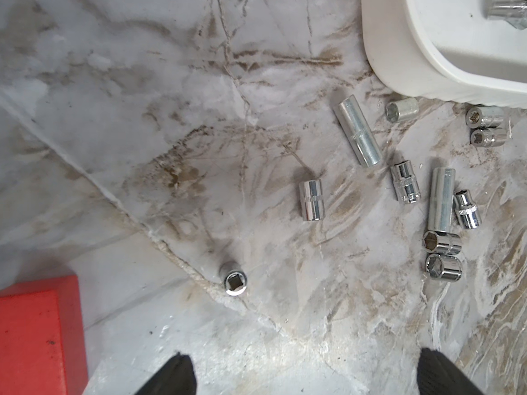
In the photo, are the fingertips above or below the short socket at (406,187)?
below
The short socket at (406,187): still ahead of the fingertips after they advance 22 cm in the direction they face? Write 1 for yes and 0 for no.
0
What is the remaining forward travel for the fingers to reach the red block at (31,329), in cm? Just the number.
3.4
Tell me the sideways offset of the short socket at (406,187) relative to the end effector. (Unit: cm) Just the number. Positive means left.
-7.3
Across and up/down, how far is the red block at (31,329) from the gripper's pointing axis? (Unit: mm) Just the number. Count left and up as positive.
[123, -22]
